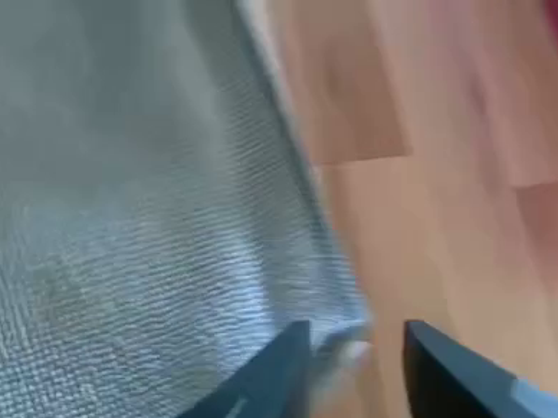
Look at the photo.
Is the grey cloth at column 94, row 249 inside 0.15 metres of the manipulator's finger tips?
Yes
